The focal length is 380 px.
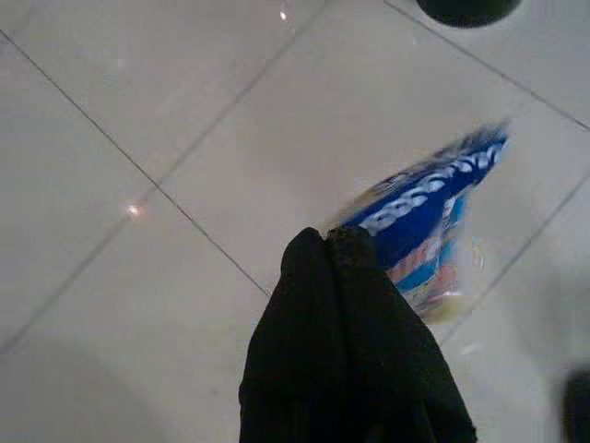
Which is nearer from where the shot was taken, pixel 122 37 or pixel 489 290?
pixel 489 290

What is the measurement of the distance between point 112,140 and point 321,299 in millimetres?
847

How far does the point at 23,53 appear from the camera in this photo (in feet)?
2.848

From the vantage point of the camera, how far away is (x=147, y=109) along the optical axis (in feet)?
2.584

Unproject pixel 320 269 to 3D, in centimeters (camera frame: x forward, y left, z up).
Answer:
(7.6, -0.4, -1.0)

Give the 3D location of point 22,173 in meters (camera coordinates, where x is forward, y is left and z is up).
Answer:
(0.813, 0.609, 0.105)

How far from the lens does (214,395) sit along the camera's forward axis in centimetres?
61.5

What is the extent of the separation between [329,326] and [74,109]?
3.118ft

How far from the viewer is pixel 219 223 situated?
670 millimetres

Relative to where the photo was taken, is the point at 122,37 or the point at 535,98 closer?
the point at 535,98

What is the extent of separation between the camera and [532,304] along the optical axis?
1.823ft

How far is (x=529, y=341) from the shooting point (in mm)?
545

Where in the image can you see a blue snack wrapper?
(432, 216)

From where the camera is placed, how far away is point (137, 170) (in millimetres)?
747

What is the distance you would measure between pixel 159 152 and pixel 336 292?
29.47 inches

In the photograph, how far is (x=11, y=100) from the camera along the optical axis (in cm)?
84.7

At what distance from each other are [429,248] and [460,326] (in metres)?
0.501

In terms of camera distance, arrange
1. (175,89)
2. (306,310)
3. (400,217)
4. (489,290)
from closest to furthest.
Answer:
(306,310) → (400,217) → (489,290) → (175,89)
